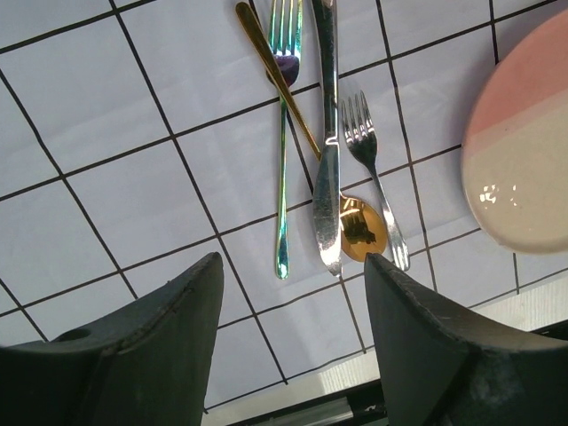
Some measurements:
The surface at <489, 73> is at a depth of 28.4cm.
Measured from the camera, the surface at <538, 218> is 33.5cm away.
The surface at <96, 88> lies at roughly 25.4cm from the camera.
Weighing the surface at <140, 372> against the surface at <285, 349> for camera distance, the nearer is the surface at <140, 372>.
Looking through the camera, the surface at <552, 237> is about 34.4cm away.
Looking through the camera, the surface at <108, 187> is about 27.9cm away.
